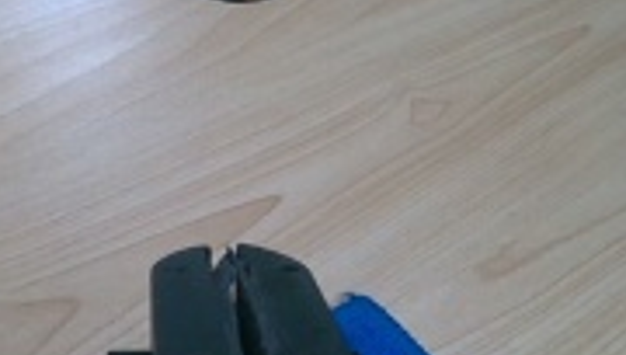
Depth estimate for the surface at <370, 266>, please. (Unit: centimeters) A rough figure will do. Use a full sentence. The distance between the lens and the surface at <370, 266> is 22 centimeters.
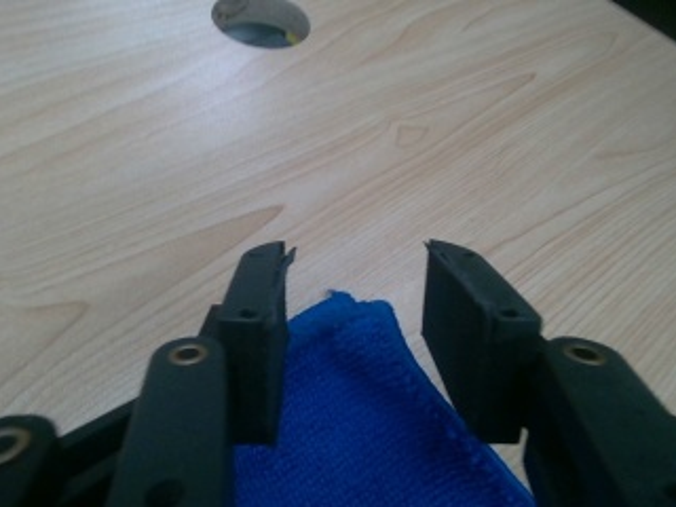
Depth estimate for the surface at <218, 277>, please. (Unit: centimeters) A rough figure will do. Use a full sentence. The distance between the lens and the surface at <218, 277> is 14 centimeters.
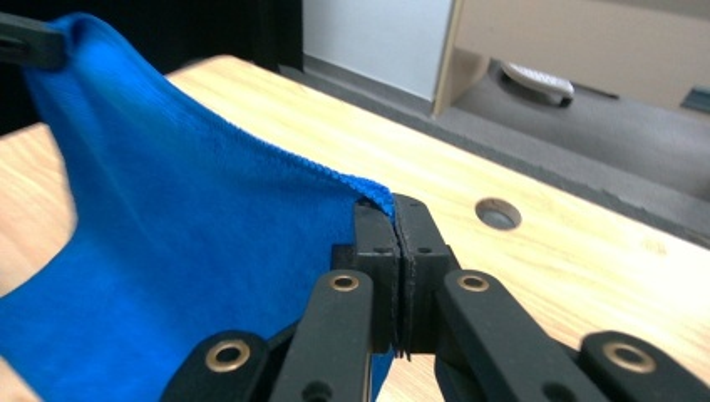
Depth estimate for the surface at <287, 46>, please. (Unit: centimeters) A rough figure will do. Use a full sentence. The distance between the lens and the surface at <287, 46> is 180 centimeters.
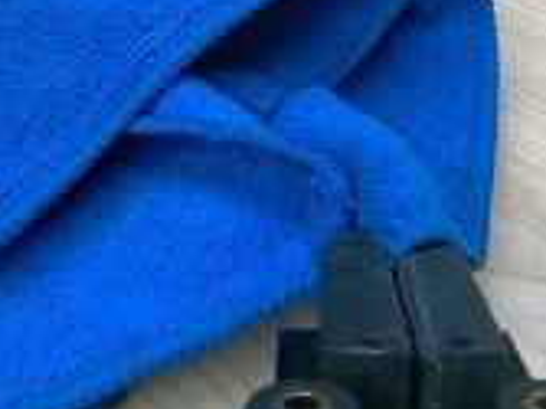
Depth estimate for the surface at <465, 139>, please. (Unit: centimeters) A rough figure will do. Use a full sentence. The distance between the lens and the surface at <465, 139> is 16 centimeters.
